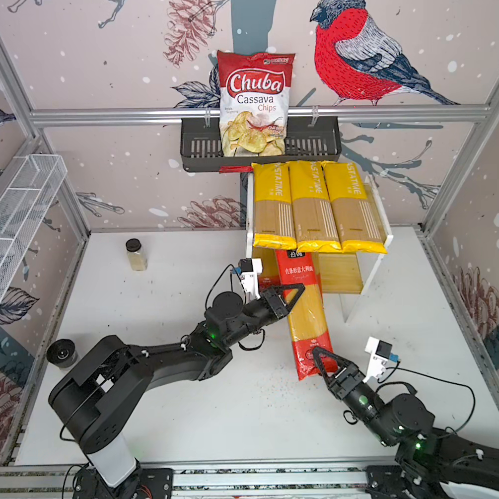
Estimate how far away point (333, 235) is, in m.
0.728
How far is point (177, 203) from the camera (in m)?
1.211
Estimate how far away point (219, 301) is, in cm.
66.0
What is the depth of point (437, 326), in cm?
99.3
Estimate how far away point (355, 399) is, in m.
0.670
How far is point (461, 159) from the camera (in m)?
1.054
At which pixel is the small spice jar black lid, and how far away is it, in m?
(138, 259), 1.089 m
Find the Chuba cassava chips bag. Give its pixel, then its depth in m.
(248, 130), 0.891 m
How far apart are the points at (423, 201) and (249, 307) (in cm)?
81.9
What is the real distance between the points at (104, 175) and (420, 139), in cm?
94.6
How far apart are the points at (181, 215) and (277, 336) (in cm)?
64.6
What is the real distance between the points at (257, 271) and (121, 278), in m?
0.530
